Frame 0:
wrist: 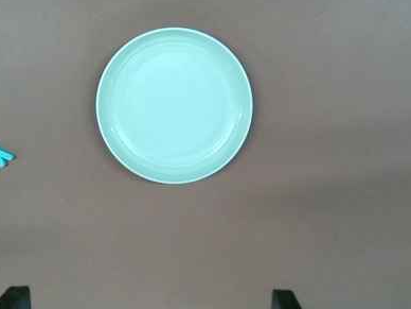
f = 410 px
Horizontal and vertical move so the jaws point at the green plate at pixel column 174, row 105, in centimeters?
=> Right by 0.5 cm and up by 7.3 cm
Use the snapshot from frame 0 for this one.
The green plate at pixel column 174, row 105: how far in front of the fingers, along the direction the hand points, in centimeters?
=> ~38.6 cm
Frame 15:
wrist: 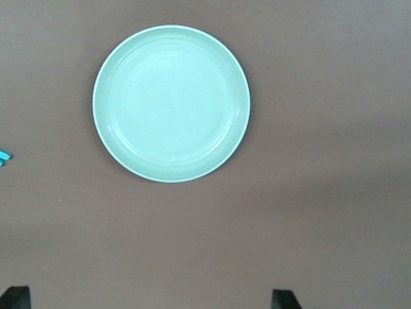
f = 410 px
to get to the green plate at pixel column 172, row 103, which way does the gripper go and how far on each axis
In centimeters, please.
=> Right by 0.2 cm, up by 7.5 cm and forward by 38.3 cm
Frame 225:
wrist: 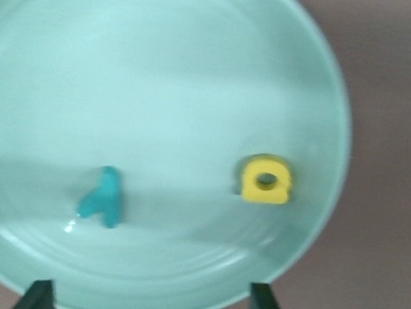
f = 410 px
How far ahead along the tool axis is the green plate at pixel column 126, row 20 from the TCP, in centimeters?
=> ~2.9 cm
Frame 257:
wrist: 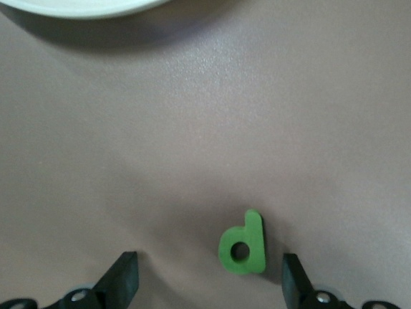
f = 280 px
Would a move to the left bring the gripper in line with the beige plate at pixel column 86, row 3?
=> Yes
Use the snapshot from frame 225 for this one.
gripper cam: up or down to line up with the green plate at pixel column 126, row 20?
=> Up
